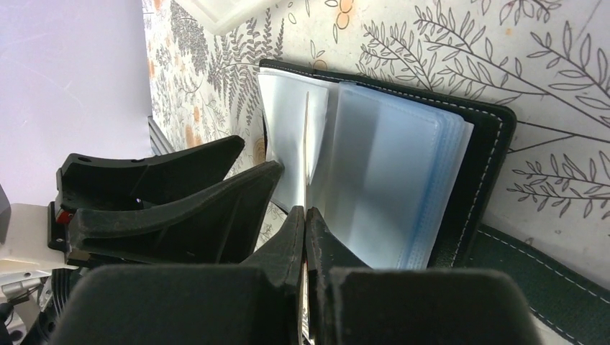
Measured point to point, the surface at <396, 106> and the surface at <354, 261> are 0.074 metres apart.
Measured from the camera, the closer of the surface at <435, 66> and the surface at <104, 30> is the surface at <435, 66>.
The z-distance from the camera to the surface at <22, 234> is 0.162 metres.
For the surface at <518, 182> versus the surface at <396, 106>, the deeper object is the surface at <396, 106>.
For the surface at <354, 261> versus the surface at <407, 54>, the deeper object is the surface at <407, 54>.
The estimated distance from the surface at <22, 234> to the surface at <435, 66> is 0.216 metres.
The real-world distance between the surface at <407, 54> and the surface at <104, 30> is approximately 0.622 metres.
